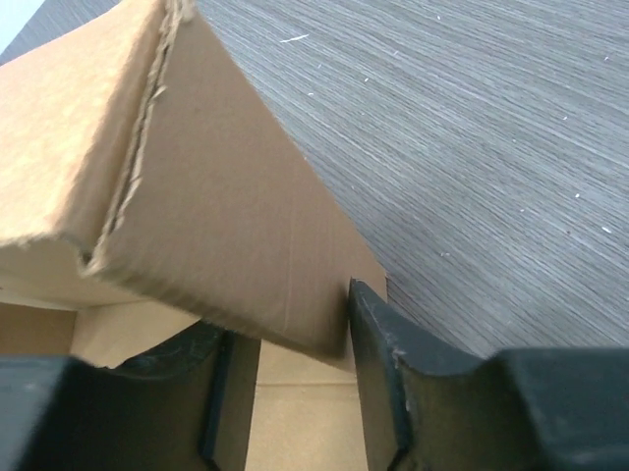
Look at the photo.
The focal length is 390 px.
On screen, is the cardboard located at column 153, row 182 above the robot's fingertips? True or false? true
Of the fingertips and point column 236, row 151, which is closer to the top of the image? point column 236, row 151
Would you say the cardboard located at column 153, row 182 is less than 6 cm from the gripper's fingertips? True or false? false
